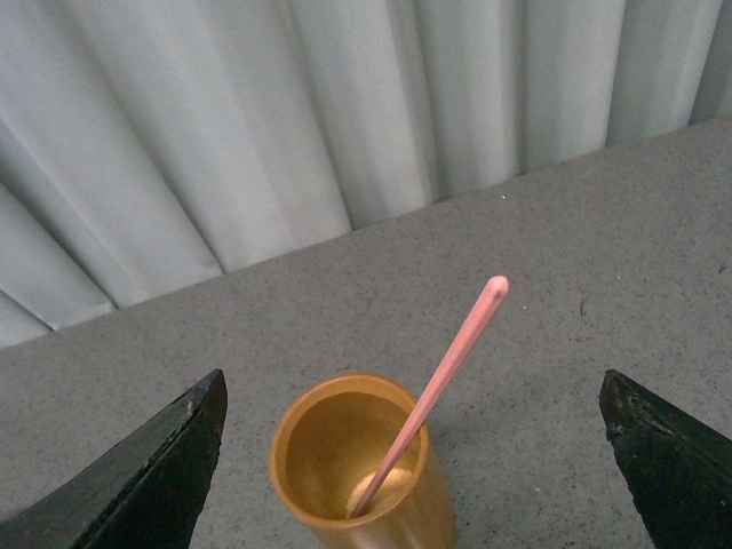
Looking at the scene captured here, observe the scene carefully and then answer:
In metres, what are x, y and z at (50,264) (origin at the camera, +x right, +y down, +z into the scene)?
(-0.349, -0.017, 0.498)

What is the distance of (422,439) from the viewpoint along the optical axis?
0.220 m

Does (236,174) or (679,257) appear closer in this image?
(679,257)

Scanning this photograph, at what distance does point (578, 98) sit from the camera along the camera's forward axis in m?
0.526

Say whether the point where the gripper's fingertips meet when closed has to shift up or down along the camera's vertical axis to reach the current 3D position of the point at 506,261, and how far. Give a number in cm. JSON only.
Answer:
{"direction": "up", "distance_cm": 4.2}

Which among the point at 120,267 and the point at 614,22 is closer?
the point at 614,22

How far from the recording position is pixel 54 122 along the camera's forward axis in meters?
0.401

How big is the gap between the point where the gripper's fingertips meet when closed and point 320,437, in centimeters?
18.6

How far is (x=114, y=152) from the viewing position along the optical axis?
438mm

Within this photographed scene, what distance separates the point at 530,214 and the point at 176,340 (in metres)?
0.417

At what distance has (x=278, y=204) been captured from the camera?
519 mm

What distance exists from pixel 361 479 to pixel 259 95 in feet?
1.169

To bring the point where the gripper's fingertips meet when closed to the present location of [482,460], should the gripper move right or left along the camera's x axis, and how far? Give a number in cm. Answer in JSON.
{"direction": "right", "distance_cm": 7.6}

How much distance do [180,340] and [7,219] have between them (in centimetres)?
20.7

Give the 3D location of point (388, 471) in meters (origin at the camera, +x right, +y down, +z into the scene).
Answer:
(0.012, 0.103, 0.245)

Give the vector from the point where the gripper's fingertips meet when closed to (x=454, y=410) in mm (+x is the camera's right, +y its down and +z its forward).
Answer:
(63, 81, 264)

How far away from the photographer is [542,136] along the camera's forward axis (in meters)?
0.578

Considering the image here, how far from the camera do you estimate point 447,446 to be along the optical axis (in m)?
0.344

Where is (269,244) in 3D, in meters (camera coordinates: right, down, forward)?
(-0.120, -0.045, 0.560)

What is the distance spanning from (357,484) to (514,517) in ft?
0.350

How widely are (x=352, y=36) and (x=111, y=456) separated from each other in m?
0.462

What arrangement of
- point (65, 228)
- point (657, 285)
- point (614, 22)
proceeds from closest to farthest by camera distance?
point (657, 285), point (614, 22), point (65, 228)

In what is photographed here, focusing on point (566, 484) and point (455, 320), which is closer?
point (566, 484)

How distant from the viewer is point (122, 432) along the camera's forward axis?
42.6 cm

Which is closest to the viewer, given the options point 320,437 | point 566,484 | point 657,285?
point 320,437

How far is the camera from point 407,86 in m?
0.482

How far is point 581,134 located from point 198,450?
1.939ft
